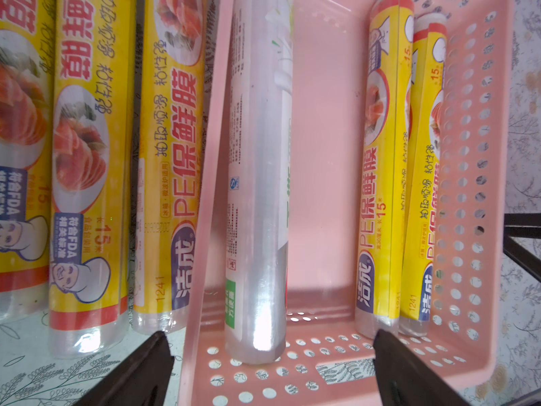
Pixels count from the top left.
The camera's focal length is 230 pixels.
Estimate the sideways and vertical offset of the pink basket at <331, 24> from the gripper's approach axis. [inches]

2.2in right, 5.6in up

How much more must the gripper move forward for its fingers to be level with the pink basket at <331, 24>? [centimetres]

22.1cm

